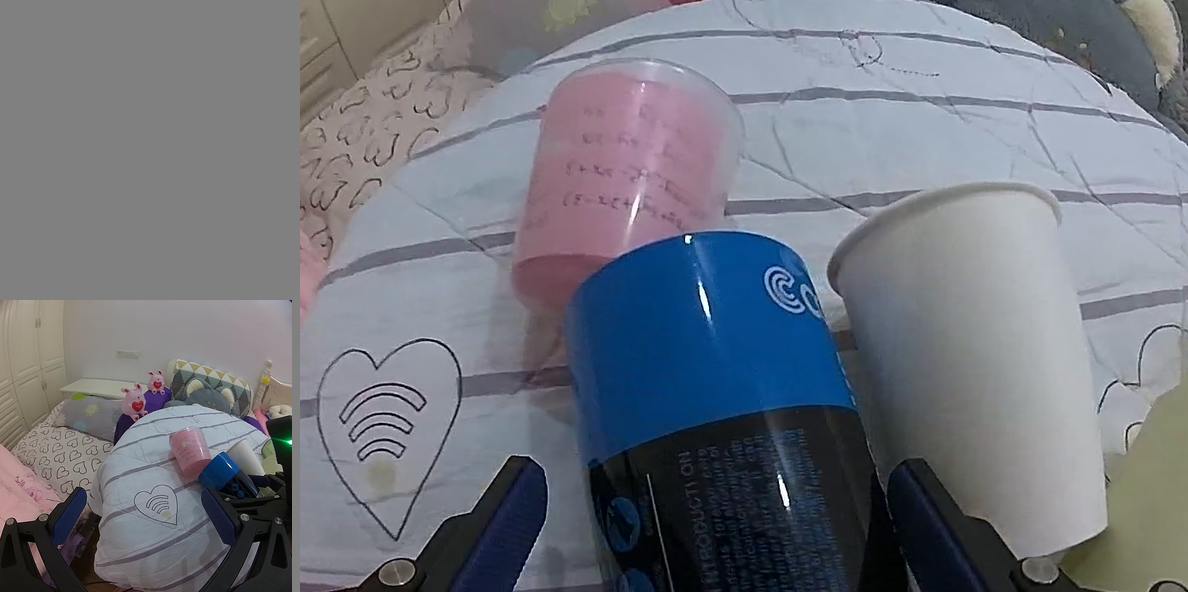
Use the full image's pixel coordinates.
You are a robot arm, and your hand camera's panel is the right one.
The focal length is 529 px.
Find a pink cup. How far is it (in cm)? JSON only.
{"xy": [630, 180], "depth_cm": 13.4}
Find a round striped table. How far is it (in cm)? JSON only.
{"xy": [895, 101], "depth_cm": 22.8}
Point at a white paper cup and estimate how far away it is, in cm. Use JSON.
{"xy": [970, 360], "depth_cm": 10.7}
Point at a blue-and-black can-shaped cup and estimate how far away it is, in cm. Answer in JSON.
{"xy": [724, 479], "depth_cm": 8.8}
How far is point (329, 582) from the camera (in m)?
0.121
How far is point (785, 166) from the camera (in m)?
0.204
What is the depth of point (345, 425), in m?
0.147
